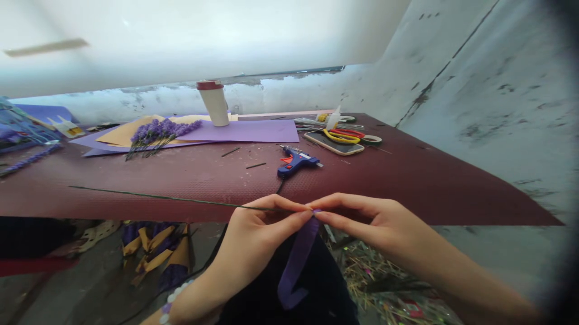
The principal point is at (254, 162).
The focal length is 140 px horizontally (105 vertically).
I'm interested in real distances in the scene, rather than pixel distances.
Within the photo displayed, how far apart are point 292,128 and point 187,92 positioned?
0.552 metres

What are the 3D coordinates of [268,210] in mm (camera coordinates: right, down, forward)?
(15, 71, 159)

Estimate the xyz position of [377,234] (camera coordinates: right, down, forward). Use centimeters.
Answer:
(10.5, 8.3, 12.3)

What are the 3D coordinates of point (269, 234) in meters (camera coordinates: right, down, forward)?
(0.014, 0.092, 0.136)

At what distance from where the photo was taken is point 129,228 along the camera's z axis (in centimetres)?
100.5

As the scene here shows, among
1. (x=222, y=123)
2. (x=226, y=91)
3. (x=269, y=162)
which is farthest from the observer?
(x=226, y=91)

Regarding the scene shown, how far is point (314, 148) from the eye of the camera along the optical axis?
0.399 metres

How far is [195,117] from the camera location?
634 millimetres

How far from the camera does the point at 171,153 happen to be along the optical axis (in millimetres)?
424

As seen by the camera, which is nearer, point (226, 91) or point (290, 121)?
point (290, 121)

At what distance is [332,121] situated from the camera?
466mm

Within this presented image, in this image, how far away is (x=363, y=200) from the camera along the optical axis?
144 millimetres

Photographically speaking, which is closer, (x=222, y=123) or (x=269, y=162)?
(x=269, y=162)

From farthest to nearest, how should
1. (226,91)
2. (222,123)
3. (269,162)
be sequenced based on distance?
(226,91) > (222,123) > (269,162)

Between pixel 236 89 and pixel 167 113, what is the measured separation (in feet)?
1.340

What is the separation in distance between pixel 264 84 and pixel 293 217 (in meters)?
0.743

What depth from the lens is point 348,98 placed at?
2.364 ft

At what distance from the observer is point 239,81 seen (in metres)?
0.639

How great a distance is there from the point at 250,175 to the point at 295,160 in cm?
11.2

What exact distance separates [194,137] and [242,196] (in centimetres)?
34.6

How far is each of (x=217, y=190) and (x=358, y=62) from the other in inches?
33.56

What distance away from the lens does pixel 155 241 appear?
0.907 metres
